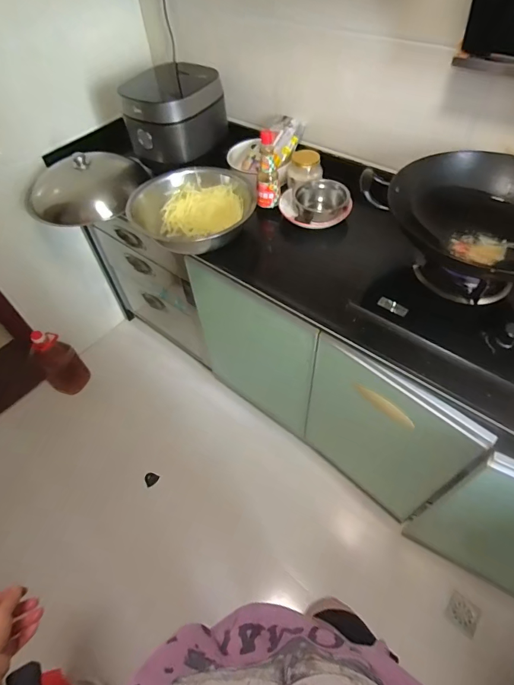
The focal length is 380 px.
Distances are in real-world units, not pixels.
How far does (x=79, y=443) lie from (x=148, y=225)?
3.468 ft

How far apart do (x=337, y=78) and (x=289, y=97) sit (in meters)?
0.16

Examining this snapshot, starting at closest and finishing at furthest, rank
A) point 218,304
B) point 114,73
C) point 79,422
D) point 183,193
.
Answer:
point 183,193 < point 218,304 < point 114,73 < point 79,422

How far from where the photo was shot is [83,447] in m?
1.62

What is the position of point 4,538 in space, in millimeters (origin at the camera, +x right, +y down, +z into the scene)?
(-937, 728, 1407)

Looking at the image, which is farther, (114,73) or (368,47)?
(114,73)

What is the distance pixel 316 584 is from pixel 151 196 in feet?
4.28

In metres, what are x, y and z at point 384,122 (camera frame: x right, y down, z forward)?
(0.403, -0.695, 1.200)

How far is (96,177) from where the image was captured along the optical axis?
120.0 centimetres

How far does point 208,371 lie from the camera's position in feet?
5.55

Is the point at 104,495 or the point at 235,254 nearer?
the point at 235,254

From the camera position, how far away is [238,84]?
4.207ft

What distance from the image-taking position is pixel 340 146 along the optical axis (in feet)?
4.22

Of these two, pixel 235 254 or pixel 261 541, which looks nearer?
pixel 235 254

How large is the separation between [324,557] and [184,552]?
465 millimetres

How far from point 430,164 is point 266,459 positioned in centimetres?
104.4

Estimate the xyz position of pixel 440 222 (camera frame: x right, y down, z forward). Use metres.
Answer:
(0.438, -0.285, 0.904)

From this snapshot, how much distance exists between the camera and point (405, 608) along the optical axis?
122.1cm

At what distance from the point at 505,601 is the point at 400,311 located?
1.03 m

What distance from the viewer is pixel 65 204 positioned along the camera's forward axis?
1205 mm

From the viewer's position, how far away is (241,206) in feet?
3.65

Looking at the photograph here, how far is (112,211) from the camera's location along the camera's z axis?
125.0 cm

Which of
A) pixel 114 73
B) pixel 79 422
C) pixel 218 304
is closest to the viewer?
pixel 218 304
